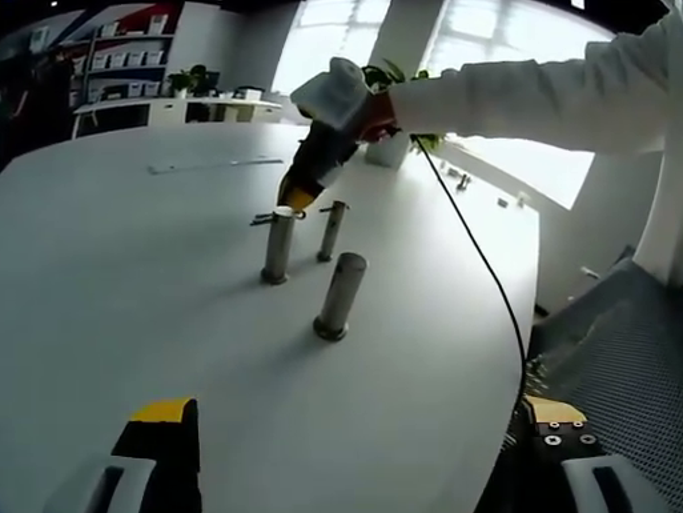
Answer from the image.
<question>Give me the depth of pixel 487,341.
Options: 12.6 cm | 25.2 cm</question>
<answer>25.2 cm</answer>
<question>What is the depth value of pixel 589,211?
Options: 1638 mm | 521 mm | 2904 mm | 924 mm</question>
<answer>1638 mm</answer>
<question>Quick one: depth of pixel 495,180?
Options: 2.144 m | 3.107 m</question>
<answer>2.144 m</answer>
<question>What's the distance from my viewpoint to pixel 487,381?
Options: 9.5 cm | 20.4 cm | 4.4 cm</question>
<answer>20.4 cm</answer>
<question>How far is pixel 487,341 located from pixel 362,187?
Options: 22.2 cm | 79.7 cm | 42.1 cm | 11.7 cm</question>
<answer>42.1 cm</answer>
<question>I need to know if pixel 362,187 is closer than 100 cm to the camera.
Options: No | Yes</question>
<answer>Yes</answer>
